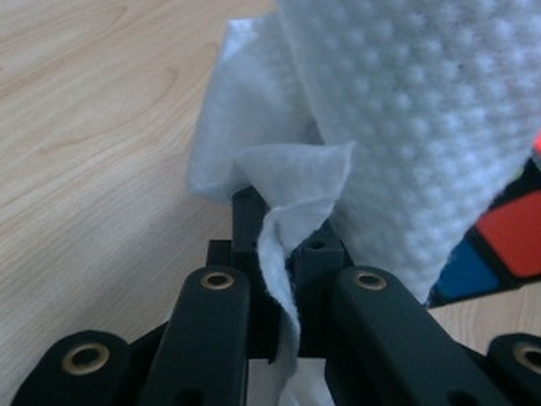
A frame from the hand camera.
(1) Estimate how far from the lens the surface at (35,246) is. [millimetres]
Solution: 151 millimetres
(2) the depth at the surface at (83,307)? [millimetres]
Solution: 144 millimetres
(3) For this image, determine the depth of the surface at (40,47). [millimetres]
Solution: 213 millimetres
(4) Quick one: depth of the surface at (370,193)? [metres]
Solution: 0.086 metres
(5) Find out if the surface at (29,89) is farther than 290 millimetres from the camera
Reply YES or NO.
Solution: NO
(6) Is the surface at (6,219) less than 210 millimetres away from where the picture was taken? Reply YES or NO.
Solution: YES
